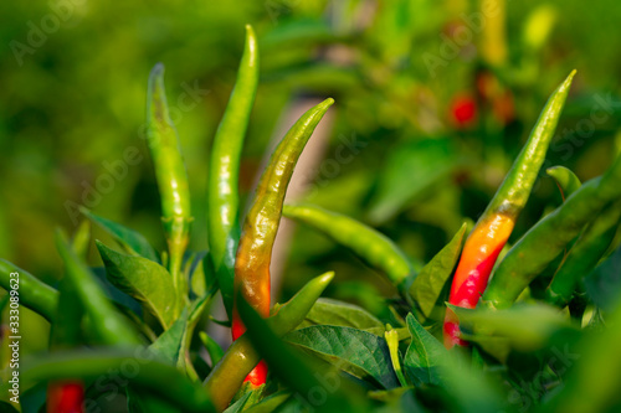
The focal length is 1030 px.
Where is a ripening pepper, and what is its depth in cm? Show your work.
Location: (268, 225)
Endpoints: (249, 378), (316, 106)
Span in the image = √((316 - 249)² + (378 - 106)²) = 280 px
Actual span ≈ 6.7 cm
Depth = focal length · actual span / span in the image = 1030 · 6.7 / 280 = 24.6 cm
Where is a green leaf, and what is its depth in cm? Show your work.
Location: (297, 366)
Endpoints: (237, 308), (362, 412)
Span in the image = √((362 - 237)² + (412 - 308)²) = 163 px
Actual span ≈ 3.1 cm
Depth = focal length · actual span / span in the image = 1030 · 3.1 / 163 = 19.6 cm
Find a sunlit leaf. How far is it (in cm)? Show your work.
Location: (349, 350)
Endpoints: (292, 331), (398, 381)
Span in the image = √((398 - 292)² + (381 - 331)²) = 117 px
Actual span ≈ 2.7 cm
Depth = focal length · actual span / span in the image = 1030 · 2.7 / 117 = 23.8 cm
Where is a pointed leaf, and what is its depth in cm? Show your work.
Location: (513, 324)
Endpoints: (460, 320), (571, 326)
Span in the image = √((571 - 460)² + (326 - 320)²) = 111 px
Actual span ≈ 2.2 cm
Depth = focal length · actual span / span in the image = 1030 · 2.2 / 111 = 20.4 cm
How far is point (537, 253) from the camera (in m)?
0.247
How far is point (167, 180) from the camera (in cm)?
28.8
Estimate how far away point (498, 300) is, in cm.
25.2
